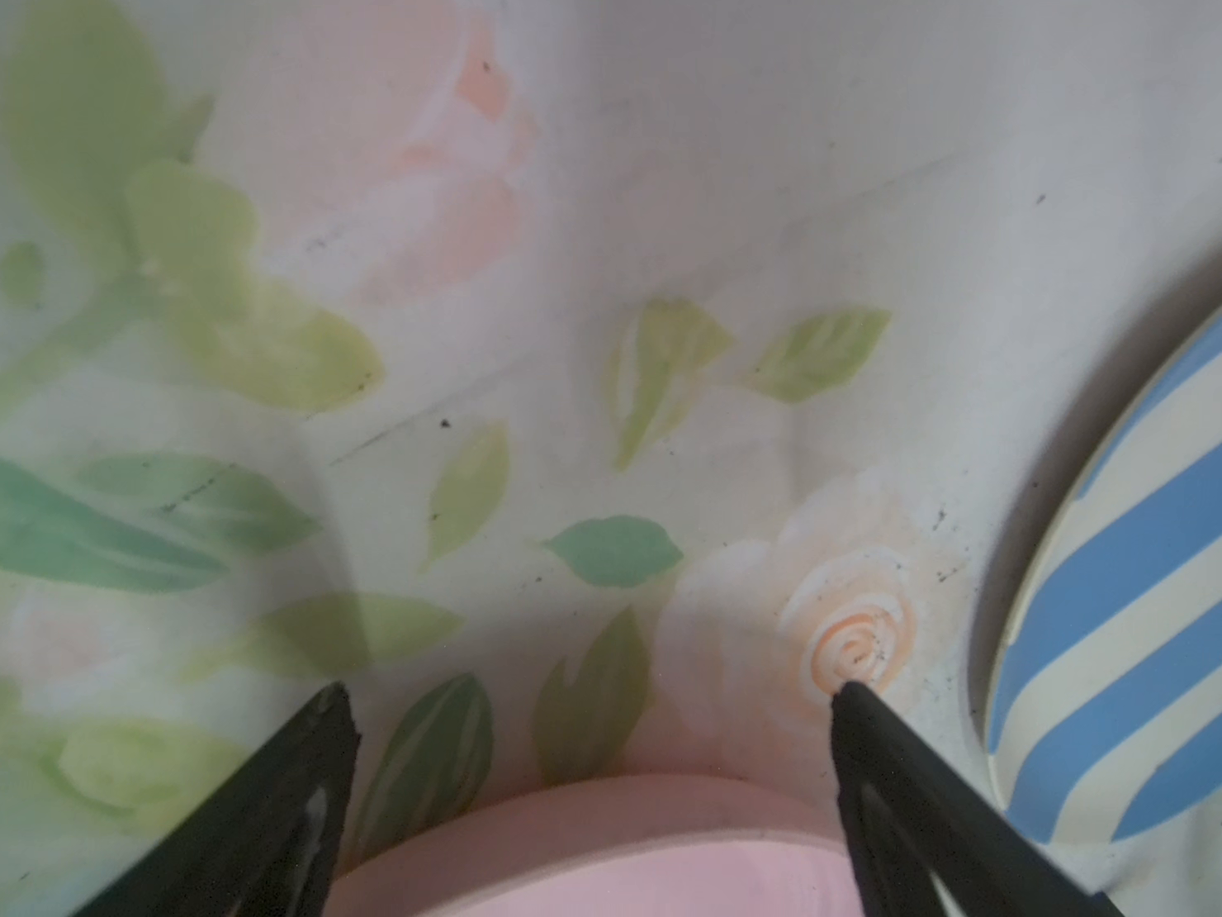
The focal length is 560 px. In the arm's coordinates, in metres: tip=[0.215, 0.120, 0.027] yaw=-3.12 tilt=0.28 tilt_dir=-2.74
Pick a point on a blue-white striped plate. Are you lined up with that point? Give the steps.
Blue-white striped plate: at (1212, 543)
Going straight down, the gripper lands at: (575, 636)
Gap right in the picture ≈ 0.197 m
Gap up in the picture ≈ -0.015 m, ignoring height (the point only appears above the landing spot because of the viewpoint)
Picture right, in the arm's axes = (cos(yaw), sin(yaw)) = (cos(-3.12), sin(-3.12)) = (-1.000, -0.022)
Picture up, in the arm's axes = (-sin(yaw), cos(yaw)) = (0.022, -1.000)
Move = gap right × picture right + gap up × picture up = 0.197 × (-1.000, -0.022) + (-0.015) × (0.022, -1.000) = (-0.197, 0.011) m
Goal = tip + move = (0.215, 0.120) + (-0.197, 0.011) = (0.018, 0.131) m
Distance to move = √((-0.197)² + 0.011²) = 0.197 m
Lined up (within 0.02 m)? 0.197 ≥ 0.02, so no
